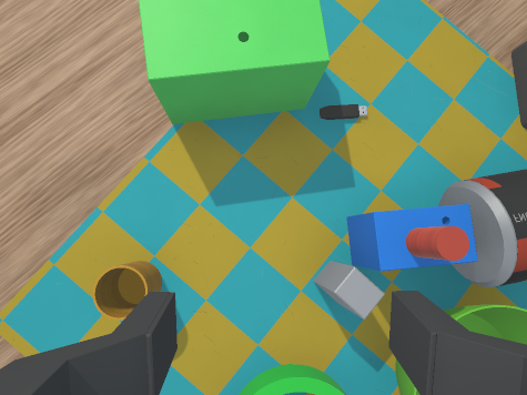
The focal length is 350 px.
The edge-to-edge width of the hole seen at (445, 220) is 0.005 meters.
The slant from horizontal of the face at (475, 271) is 90 deg.
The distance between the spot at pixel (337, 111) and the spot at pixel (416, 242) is 0.122 meters.
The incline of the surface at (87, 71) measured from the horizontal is 0 deg.
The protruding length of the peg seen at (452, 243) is 0.034 meters.
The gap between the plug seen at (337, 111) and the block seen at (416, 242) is 0.078 meters.
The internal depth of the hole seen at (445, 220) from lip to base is 0.007 meters.
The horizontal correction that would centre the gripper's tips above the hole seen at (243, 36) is 0.146 meters.
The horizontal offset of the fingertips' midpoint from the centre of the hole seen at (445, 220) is 0.123 meters.
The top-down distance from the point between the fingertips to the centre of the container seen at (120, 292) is 0.088 meters.
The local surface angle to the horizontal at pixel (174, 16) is 0 deg.
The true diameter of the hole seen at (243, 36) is 0.006 meters.
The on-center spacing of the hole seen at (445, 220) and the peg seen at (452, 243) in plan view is 0.022 meters.
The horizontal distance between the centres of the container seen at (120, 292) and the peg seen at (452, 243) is 0.188 meters.
